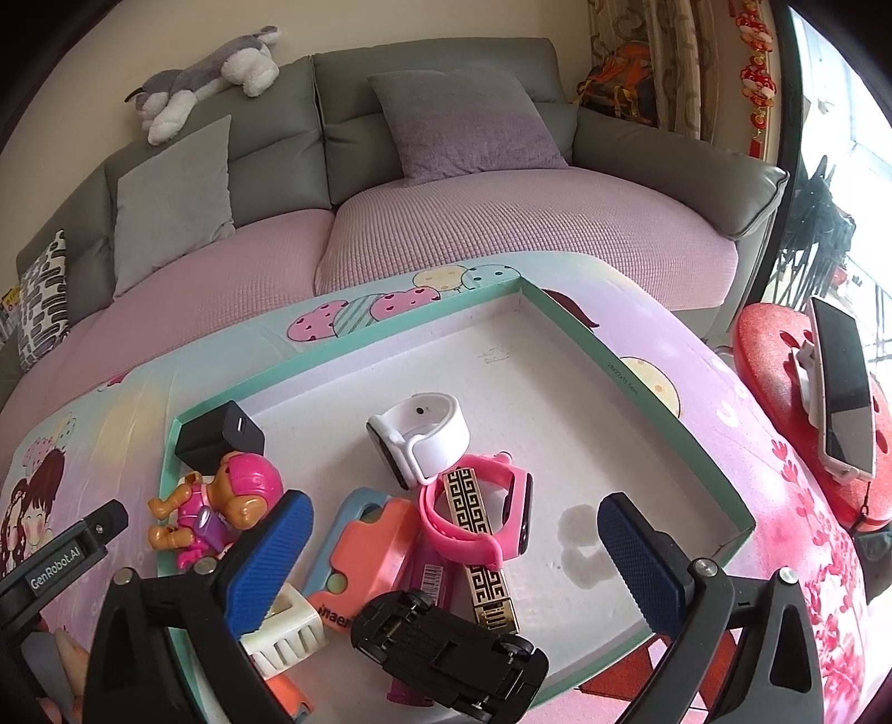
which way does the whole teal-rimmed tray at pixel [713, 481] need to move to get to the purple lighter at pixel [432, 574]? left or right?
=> Left
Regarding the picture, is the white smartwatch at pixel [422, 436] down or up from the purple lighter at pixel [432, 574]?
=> Up
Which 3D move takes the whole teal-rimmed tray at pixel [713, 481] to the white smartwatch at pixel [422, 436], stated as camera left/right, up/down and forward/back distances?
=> 6 in to the left, 1 in up, 1 in forward
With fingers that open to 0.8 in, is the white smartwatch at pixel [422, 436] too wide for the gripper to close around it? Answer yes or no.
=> Yes
